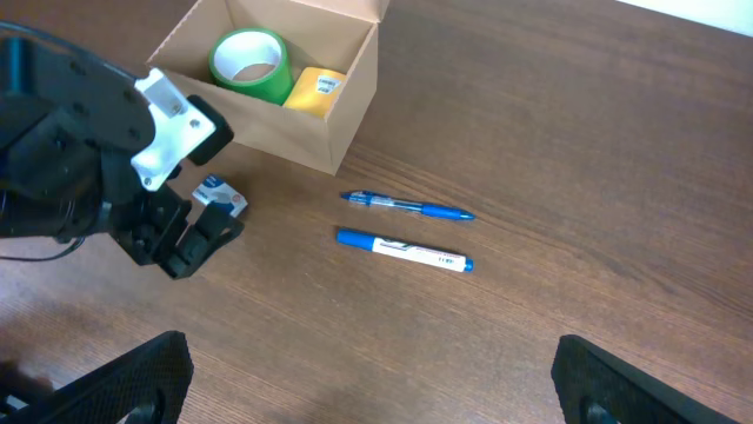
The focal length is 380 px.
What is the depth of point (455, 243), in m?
0.403
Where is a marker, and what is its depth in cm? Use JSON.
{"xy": [357, 239], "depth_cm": 39.0}
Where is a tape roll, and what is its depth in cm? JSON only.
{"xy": [250, 47], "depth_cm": 47.4}
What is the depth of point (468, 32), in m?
0.530
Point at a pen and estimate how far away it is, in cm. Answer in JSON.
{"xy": [365, 198], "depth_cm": 41.4}
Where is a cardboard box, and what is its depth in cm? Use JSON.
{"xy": [327, 28], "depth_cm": 42.9}
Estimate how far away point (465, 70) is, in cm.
50.1
